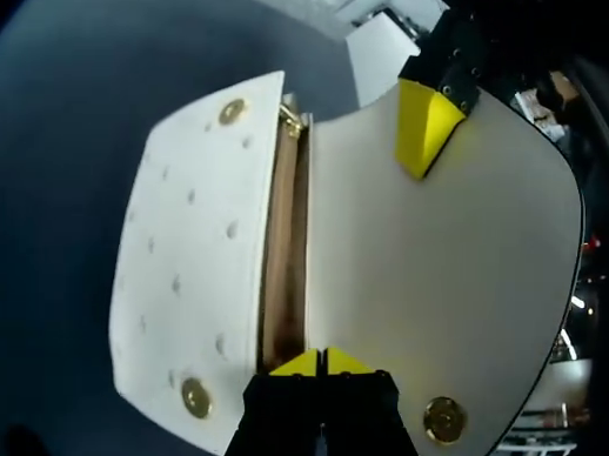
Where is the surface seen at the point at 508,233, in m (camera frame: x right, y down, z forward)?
(0.071, 0.000, 0.066)

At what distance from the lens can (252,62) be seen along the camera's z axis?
12.76 inches

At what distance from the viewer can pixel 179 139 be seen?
13.7cm

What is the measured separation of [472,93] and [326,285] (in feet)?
0.366

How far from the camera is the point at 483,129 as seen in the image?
0.077 metres

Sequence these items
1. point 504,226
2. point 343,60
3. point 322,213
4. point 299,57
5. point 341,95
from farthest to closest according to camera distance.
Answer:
point 343,60 > point 341,95 > point 299,57 > point 322,213 > point 504,226

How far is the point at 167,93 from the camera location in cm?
23.2

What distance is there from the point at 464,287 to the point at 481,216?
28mm

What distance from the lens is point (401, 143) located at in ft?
0.346

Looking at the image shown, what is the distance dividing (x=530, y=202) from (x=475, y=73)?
59 mm

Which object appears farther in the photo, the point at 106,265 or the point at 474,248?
the point at 106,265

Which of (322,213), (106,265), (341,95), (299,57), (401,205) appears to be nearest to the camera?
(401,205)

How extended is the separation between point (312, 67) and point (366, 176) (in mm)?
407

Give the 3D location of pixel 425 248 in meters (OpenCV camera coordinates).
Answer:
(0.052, 0.008, 0.098)

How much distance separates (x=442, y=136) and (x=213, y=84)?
0.978ft

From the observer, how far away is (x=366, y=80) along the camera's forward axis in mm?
476

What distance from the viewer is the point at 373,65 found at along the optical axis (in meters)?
0.462

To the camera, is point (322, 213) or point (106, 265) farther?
point (106, 265)

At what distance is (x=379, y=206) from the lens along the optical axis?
0.122 m

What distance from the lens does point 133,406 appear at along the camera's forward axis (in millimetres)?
139

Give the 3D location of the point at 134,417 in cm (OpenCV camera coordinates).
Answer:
(-15.9, 16.1, 13.5)

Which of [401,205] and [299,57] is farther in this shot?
[299,57]

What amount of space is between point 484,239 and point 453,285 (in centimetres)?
2.2
